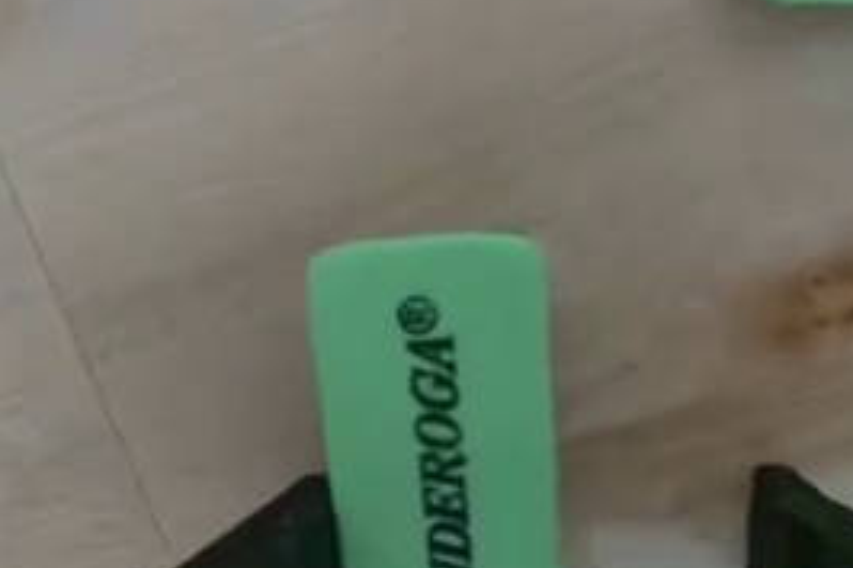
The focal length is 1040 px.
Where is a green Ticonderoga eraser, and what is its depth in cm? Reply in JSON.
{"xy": [428, 303], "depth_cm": 9.1}
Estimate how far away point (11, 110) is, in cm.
9.3
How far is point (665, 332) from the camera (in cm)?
9.7
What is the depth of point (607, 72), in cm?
9.0
